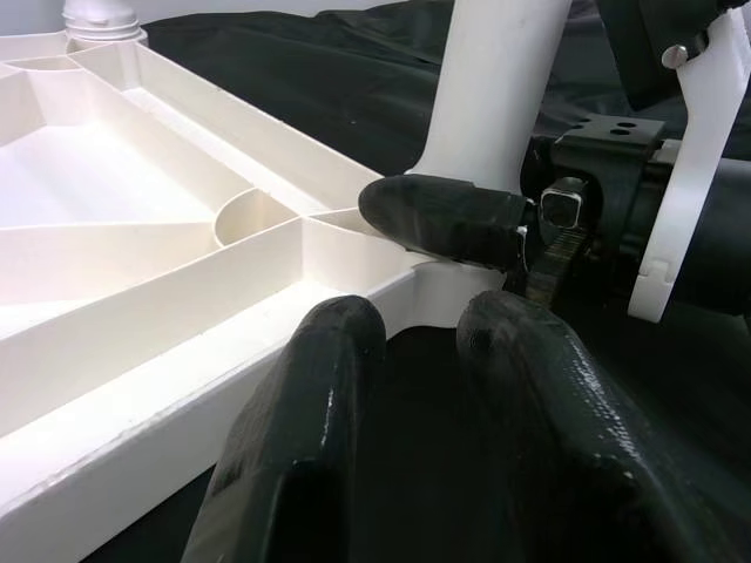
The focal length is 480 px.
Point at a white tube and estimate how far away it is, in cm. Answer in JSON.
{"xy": [501, 46], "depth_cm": 15.8}
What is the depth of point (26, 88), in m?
0.29
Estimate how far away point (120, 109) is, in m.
0.29
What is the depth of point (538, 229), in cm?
15.3
